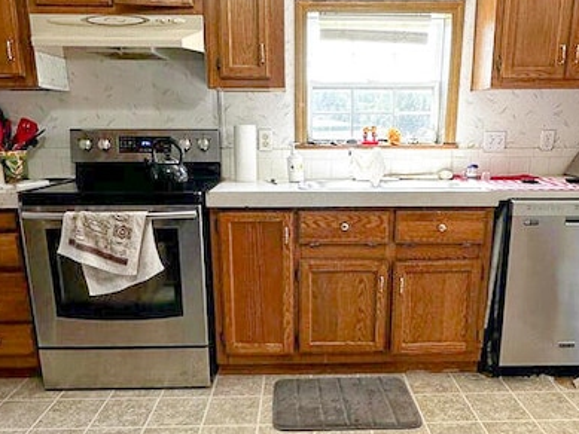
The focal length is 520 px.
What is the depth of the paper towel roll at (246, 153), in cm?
292.8
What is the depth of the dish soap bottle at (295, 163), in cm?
298.2
